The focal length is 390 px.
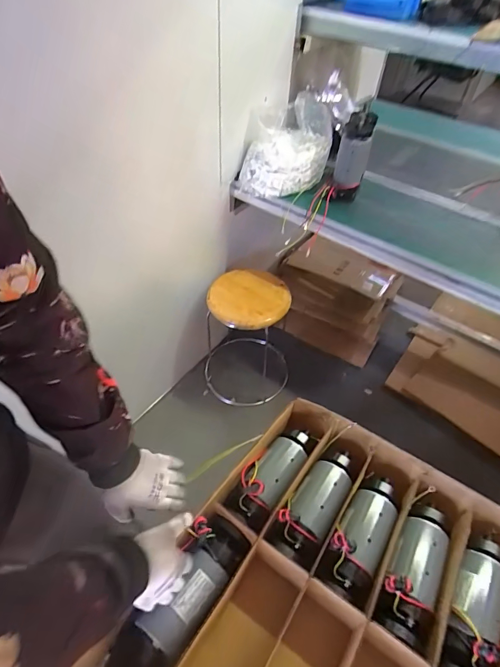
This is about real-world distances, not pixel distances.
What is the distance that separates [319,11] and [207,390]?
1.263m

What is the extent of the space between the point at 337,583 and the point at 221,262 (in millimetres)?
989

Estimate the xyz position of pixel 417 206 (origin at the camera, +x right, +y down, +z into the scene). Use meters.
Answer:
(0.512, -0.389, 1.188)

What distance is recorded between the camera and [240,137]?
53.07 inches

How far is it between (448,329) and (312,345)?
63.0 cm

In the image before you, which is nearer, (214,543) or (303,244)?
(214,543)

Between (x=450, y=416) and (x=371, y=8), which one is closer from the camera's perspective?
(x=371, y=8)

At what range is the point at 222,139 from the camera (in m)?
1.394

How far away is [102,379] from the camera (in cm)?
50.9

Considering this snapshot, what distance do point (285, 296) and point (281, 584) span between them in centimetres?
90.2

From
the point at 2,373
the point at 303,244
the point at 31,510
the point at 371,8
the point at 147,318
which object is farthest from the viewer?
the point at 303,244

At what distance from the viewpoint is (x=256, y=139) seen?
1.199 metres

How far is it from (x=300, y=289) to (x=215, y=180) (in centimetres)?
64.6

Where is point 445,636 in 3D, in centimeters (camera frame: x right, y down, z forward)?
(27.8, 43.0, 55.2)

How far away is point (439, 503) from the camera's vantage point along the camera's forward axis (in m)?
0.716

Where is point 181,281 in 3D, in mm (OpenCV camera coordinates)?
(-242, -181, 1364)

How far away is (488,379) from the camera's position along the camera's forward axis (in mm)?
1689

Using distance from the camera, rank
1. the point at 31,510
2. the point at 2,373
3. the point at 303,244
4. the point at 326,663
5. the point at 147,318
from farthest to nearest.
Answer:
1. the point at 303,244
2. the point at 147,318
3. the point at 326,663
4. the point at 31,510
5. the point at 2,373

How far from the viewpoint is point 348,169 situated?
1.085 metres

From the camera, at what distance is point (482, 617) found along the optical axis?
1.922 ft

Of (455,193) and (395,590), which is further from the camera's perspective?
(455,193)

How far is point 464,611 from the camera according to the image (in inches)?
22.46

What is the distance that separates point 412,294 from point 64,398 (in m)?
1.668
